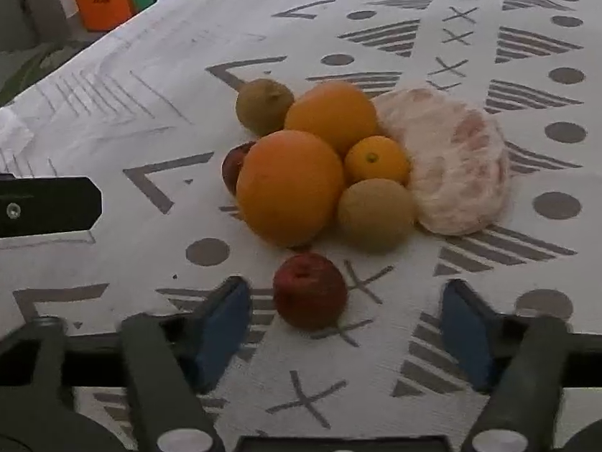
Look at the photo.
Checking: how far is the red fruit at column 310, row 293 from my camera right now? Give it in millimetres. roughly 160 mm
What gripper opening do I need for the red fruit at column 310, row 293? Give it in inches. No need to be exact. roughly 1 in
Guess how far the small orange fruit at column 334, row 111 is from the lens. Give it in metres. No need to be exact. roughly 0.22 m
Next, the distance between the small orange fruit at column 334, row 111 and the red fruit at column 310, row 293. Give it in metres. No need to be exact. roughly 0.08 m
